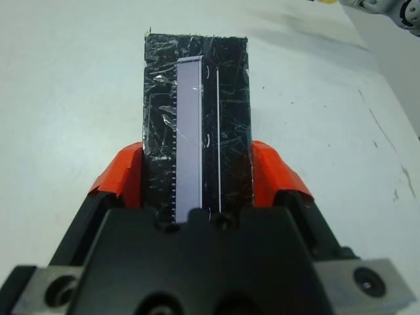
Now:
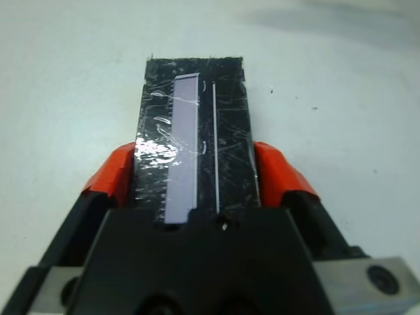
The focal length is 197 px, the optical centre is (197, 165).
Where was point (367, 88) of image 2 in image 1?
[331, 94]
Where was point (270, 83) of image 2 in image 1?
[264, 80]
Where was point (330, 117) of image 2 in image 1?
[301, 105]
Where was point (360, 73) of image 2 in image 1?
[328, 84]
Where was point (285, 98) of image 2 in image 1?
[273, 90]
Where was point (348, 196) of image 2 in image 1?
[304, 150]
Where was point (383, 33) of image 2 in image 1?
[353, 63]
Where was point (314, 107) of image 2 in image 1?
[291, 98]
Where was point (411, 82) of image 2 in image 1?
[366, 95]
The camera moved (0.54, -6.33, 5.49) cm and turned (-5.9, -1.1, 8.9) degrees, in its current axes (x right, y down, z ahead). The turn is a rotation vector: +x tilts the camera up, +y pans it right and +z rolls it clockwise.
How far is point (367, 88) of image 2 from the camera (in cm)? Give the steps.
Same point in image 1: (331, 94)
Lens distortion: small
Corrected for the turn = (331, 94) rotated by (5.9, 1.1, -8.9) degrees = (328, 47)
Parallax in y = 47 - 88 = -41 px
Pixels from centre = 47 - 165 = -118 px
Depth = (focal length · move down - pixels from centre · move ahead) / parallax = (197 · (-6.33) - (-118) · 5.49) / (-41) = (-1247.01 - (-647.82)) / (-41) = -599.19 / (-41) = 14.6 cm
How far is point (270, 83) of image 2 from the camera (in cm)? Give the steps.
Same point in image 1: (264, 80)
Lens distortion: small
Corrected for the turn = (264, 80) rotated by (5.9, 1.1, -8.9) degrees = (256, 44)
Parallax in y = 44 - 83 = -39 px
Pixels from centre = 44 - 165 = -121 px
Depth = (focal length · move down - pixels from centre · move ahead) / parallax = (197 · (-6.33) - (-121) · 5.49) / (-39) = (-1247.01 - (-664.29)) / (-39) = -582.72 / (-39) = 14.9 cm
